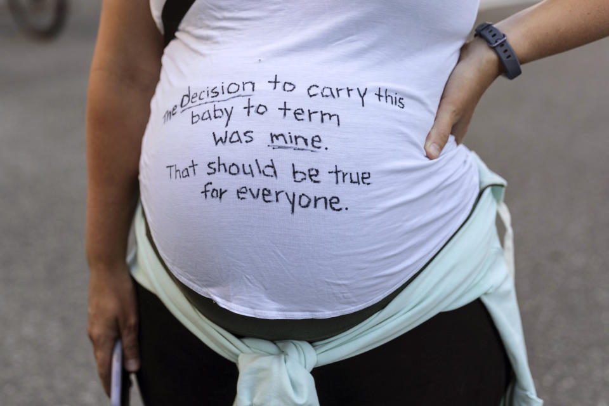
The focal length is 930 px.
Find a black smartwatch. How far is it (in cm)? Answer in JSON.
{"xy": [500, 48], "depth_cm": 99.4}
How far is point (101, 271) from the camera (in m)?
1.091
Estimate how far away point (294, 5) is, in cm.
92.5
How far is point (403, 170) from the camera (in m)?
0.914
